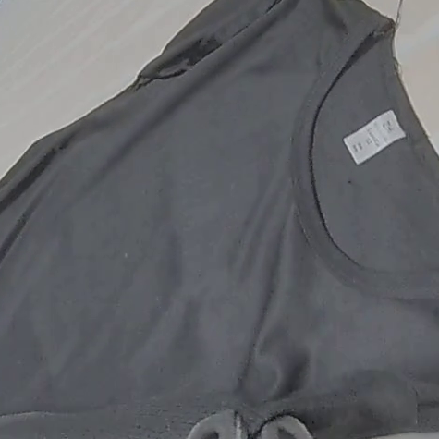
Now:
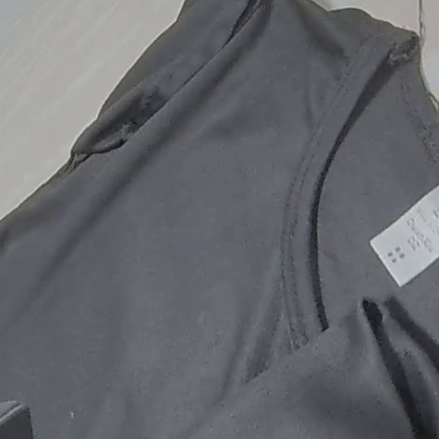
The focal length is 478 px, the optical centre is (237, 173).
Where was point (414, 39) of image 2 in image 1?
[392, 23]
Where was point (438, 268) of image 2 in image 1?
[381, 155]
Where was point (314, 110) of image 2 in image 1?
[322, 61]
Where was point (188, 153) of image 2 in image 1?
[232, 83]
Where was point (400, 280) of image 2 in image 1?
[358, 160]
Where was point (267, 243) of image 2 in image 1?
[281, 139]
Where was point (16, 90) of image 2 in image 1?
[77, 25]
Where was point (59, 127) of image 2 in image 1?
[123, 58]
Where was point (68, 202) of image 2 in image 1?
[132, 113]
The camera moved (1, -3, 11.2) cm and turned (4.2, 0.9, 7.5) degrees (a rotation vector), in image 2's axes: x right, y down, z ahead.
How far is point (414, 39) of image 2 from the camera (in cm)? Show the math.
Match in image 1: (392, 23)
Lens distortion: too large to triangulate
Depth by eye ≈ 18.5 cm
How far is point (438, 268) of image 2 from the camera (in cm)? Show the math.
Match in image 1: (381, 155)
Lens distortion: too large to triangulate
Depth by eye ≈ 14.2 cm
